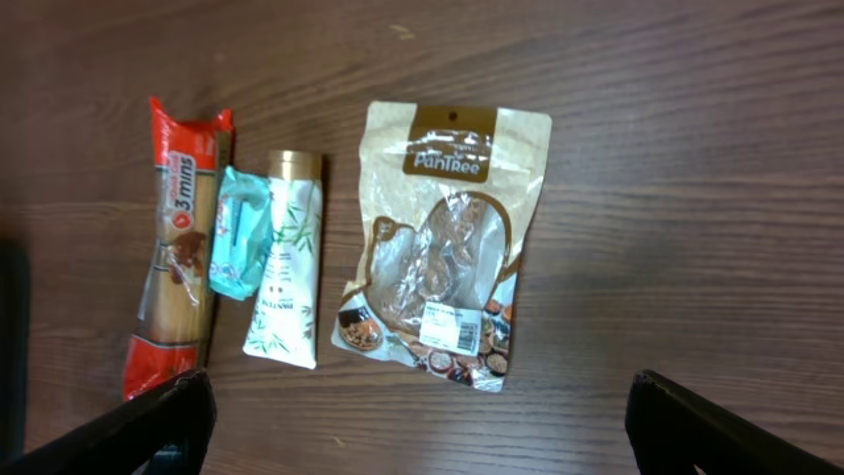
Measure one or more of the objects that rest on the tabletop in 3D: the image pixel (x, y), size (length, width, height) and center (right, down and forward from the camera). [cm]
1. brown and white pouch: [449, 195]; [22.6, 15.1, 3.4]; [1.2, 0.1, 36.5] cm
2. white tube with gold cap: [282, 327]; [20.5, 6.6, 4.9]; [-12.3, 2.3, 40.6] cm

